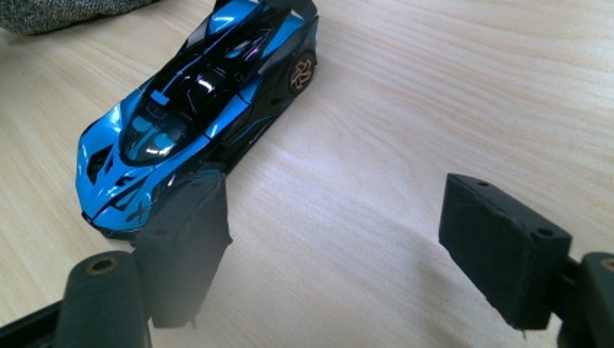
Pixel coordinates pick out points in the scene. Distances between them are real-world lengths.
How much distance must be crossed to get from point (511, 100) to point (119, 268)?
0.555 ft

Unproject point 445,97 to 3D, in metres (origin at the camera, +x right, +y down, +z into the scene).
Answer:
(0.069, -0.038, 0.156)

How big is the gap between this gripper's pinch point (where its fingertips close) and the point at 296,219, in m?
0.034

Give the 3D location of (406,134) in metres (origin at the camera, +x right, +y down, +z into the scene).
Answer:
(0.048, -0.019, 0.151)

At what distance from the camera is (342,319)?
119 mm

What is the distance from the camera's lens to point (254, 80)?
14.8 centimetres

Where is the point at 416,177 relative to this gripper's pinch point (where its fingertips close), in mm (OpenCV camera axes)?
(40, -5, 27)

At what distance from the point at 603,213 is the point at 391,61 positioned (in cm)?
11.5

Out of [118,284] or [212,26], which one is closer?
[118,284]

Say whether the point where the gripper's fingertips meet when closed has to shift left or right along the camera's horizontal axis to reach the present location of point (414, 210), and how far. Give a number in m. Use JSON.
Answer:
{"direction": "right", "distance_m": 0.037}

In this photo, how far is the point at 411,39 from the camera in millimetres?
177

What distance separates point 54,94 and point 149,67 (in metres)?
0.070

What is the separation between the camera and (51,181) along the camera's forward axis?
0.177 m

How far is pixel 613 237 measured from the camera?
116 millimetres

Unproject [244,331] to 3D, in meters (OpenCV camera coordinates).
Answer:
(-0.025, 0.062, 0.123)

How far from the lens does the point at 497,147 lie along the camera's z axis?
14.0 centimetres

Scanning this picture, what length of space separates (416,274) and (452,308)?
16 mm

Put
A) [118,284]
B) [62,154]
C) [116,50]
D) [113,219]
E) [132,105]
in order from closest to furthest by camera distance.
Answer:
[118,284], [113,219], [132,105], [62,154], [116,50]

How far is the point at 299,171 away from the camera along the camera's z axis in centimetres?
15.1

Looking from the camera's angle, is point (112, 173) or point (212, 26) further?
point (212, 26)

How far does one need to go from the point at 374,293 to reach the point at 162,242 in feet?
0.281

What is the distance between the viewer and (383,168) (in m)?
0.145

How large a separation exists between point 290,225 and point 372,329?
0.053m

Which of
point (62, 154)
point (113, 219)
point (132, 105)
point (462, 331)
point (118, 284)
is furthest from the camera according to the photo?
point (62, 154)

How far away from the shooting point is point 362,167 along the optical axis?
147mm

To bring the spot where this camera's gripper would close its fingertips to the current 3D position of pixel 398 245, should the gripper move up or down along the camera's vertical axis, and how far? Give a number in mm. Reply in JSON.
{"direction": "down", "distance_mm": 23}
